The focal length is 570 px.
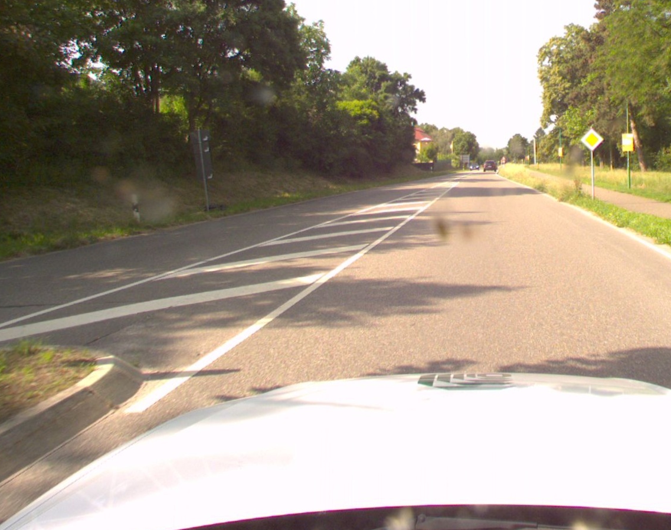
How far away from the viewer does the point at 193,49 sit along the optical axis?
24.0 m

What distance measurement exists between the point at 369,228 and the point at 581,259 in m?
6.30

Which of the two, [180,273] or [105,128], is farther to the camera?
[105,128]

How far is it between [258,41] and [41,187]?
976 centimetres

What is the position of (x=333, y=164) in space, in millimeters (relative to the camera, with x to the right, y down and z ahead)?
(-7, -7144, 41983)

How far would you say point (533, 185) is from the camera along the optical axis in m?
31.8

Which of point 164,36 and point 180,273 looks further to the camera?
point 164,36

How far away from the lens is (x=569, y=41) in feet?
212

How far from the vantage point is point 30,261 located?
1253 centimetres

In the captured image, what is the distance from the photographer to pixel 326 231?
13869mm

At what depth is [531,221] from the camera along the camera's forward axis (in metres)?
14.1

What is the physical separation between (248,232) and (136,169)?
12.1m

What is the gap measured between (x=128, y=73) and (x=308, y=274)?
22.5m

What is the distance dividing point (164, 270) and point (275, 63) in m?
19.2

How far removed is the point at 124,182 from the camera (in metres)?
23.8

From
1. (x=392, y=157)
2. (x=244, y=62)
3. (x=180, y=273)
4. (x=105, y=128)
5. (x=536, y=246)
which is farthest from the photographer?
(x=392, y=157)

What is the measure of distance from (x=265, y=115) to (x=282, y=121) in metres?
5.68

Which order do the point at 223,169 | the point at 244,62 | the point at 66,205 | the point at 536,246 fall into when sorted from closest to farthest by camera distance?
the point at 536,246, the point at 66,205, the point at 244,62, the point at 223,169

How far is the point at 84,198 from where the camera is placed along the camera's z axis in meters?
20.6

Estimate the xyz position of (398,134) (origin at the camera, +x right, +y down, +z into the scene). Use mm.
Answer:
(6442, -12898, 57293)

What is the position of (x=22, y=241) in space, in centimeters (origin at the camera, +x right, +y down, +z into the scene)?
(-726, -72, 1573)

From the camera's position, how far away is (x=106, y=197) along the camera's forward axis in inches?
850

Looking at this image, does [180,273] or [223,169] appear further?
[223,169]
